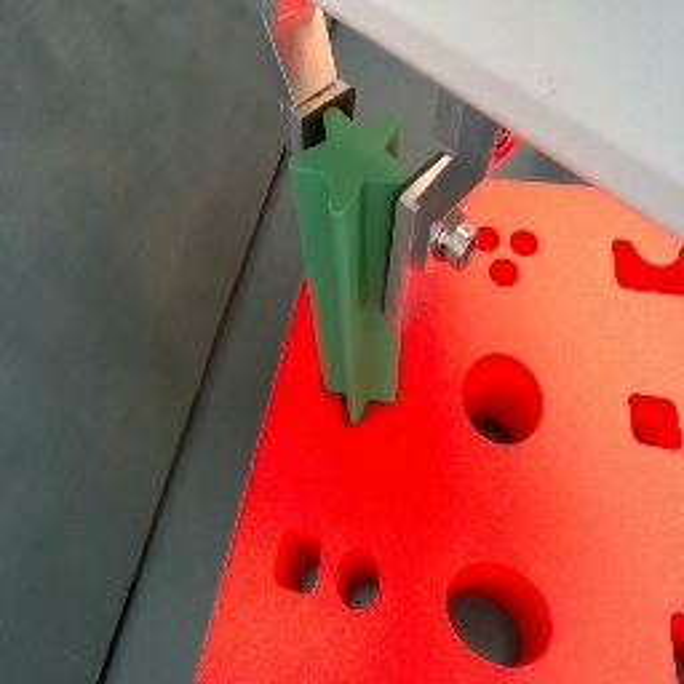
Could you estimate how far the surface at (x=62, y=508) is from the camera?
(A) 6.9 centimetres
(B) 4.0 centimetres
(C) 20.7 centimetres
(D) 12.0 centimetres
(C)
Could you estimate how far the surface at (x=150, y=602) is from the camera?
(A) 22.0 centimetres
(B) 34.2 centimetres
(A)
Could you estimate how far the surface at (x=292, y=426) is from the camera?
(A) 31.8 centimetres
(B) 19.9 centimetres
(B)
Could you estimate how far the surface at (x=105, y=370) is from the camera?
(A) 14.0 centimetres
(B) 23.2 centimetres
(B)
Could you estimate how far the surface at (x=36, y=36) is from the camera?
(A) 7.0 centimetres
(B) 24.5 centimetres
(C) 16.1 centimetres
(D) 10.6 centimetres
(B)
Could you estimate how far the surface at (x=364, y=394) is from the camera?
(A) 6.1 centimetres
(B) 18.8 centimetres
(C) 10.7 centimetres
(B)
